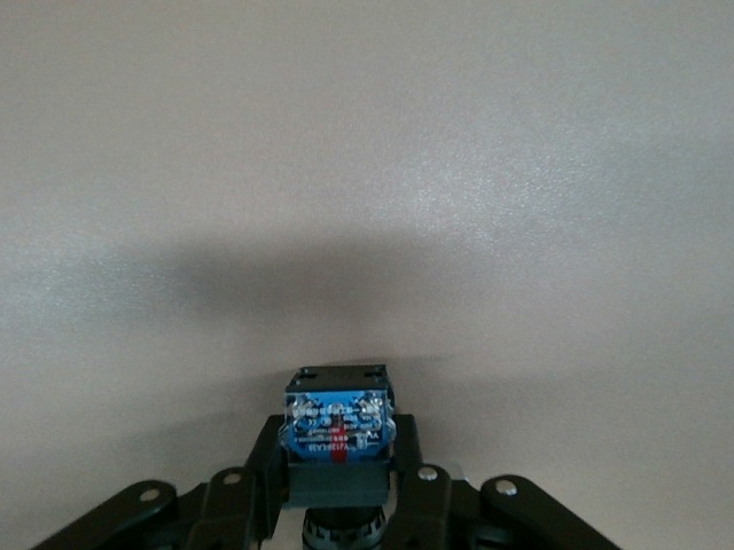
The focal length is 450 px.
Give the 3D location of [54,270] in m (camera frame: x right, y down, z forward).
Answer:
(-0.119, -0.002, 0.166)

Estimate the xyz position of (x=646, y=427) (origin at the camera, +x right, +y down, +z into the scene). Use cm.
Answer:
(10.3, 5.6, 16.3)

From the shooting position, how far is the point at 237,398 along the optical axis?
16.8 cm

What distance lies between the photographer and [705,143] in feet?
0.505

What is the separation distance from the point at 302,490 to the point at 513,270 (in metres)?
0.103

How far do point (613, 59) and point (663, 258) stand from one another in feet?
0.238

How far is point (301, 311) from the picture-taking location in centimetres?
16.4

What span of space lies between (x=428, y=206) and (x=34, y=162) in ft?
0.478

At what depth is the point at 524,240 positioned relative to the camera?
15.9cm

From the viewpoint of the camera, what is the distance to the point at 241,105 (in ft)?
0.519

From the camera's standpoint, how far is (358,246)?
0.529 feet

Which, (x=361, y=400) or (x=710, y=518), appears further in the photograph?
(x=710, y=518)

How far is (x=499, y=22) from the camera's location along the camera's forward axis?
6.01 inches

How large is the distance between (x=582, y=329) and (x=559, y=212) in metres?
0.043

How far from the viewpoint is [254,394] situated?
16.7 centimetres

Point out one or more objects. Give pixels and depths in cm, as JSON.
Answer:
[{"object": "button", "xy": [338, 423], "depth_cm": 14.1}]
